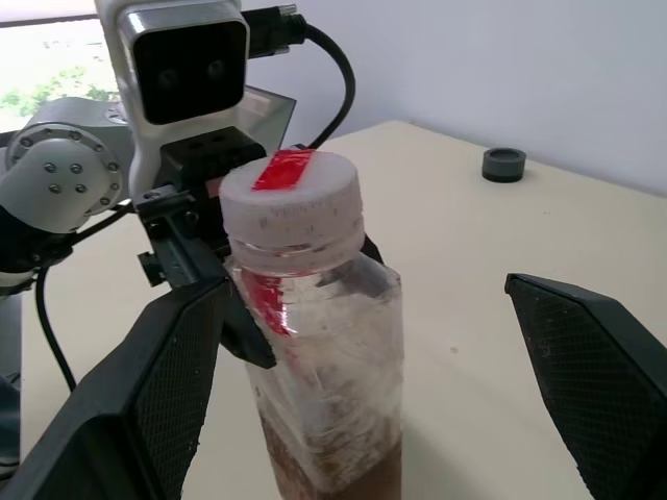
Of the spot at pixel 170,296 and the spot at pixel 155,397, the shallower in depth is the spot at pixel 155,397.
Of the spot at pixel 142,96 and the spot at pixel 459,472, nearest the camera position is the spot at pixel 142,96.
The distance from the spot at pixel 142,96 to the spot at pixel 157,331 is 12.4 cm.
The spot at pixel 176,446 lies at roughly 6.9 cm from the camera.
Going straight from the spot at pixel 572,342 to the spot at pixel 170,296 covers 7.8 cm.
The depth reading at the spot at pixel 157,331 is 7.0 cm.
